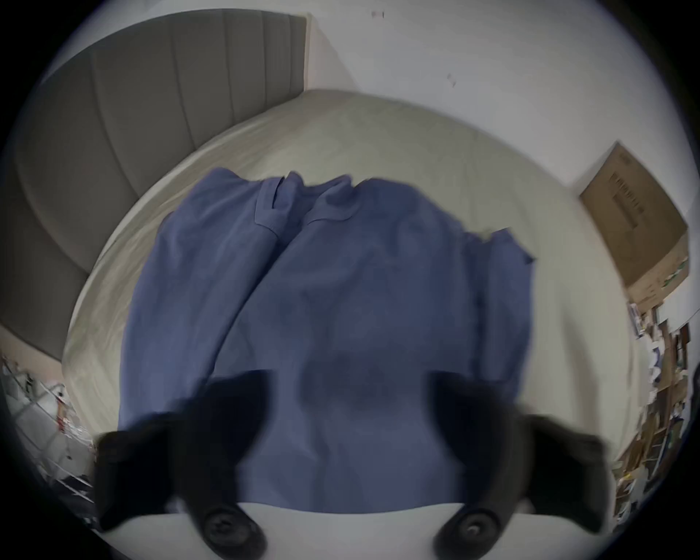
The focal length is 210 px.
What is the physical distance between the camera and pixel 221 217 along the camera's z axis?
185 mm

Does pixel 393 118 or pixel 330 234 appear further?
pixel 393 118

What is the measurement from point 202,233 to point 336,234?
137 millimetres

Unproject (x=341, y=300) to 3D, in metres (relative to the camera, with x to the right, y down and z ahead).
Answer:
(-0.007, 0.015, 0.160)

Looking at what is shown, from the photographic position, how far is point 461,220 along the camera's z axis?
9.54 inches

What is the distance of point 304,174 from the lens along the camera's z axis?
0.833ft

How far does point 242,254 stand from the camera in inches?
6.51

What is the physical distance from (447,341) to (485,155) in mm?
531

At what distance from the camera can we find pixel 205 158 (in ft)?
0.89

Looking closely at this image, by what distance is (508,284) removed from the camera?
0.19 metres

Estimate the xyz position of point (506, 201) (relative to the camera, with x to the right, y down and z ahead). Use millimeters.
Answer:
(294, -149, 297)

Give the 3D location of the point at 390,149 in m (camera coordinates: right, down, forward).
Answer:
(0.073, -0.236, 0.320)

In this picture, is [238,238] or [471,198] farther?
[471,198]

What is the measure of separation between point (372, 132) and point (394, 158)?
0.12 metres

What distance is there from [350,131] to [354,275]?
0.34 m

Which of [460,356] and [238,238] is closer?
[460,356]

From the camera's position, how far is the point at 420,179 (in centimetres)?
27.9

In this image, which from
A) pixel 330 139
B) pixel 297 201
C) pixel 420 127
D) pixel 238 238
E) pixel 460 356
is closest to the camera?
pixel 460 356

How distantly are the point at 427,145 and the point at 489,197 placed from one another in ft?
0.57

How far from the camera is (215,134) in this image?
1.063 ft

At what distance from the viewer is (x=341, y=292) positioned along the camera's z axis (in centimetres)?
16.3

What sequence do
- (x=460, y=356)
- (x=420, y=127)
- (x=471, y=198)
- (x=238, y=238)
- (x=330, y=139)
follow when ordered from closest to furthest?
(x=460, y=356), (x=238, y=238), (x=471, y=198), (x=330, y=139), (x=420, y=127)

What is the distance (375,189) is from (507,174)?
41.7 cm
